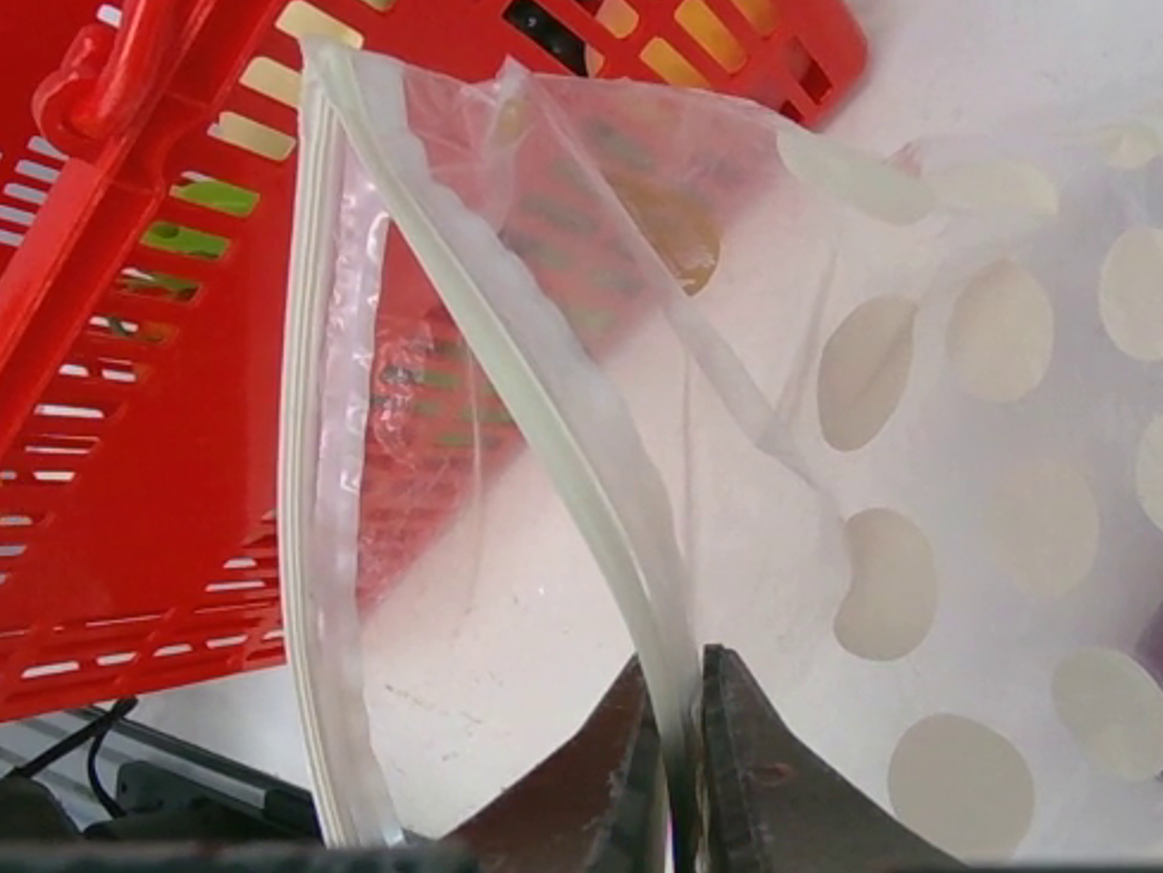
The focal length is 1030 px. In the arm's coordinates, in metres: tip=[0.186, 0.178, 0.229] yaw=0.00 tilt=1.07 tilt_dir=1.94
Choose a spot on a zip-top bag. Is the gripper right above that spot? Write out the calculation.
Zip-top bag: pixel (1014, 440)
Where the gripper would land: (992, 635)
Gap right in the image ~ 0.004 m
Gap up in the image ~ 0.056 m
Image right, in the arm's axes = (cos(yaw), sin(yaw)) = (cos(0.00), sin(0.00)) = (1.000, 0.000)
Image up, in the arm's axes = (-sin(yaw), cos(yaw)) = (0.000, 1.000)
Move = gap right * image right + gap up * image up = 0.004 * (1.000, 0.000) + 0.056 * (0.000, 1.000) = (0.004, 0.056) m
Target = tip + move = (0.186, 0.178) + (0.004, 0.056) = (0.190, 0.234) m
Length of the move = sqrt(0.004**2 + 0.056**2) = 0.056 m
Lined up (within 0.02 m)? 0.056 >= 0.02, so no
